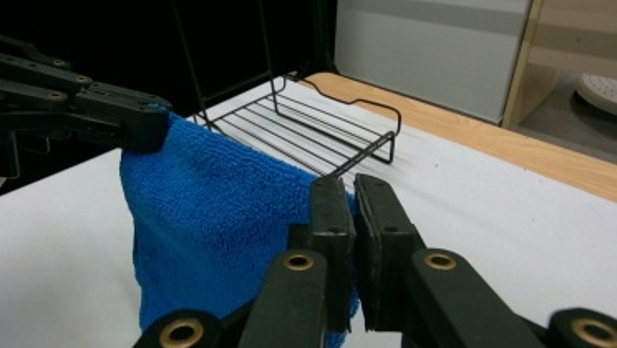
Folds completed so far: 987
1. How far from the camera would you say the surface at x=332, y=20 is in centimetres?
155.6 centimeters
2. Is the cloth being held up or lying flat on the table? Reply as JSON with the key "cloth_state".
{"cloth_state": "held up"}
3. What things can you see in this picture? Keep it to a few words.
Blue cloth, black wire rack, white tabletop, black robot grippers.
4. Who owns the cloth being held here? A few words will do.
Can't tell from the photo.
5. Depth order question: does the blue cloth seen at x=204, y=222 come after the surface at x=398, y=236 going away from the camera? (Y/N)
Y
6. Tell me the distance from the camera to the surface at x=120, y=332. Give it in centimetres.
26.7 centimeters
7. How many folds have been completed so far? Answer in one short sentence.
So far, 987 folds have been completed.
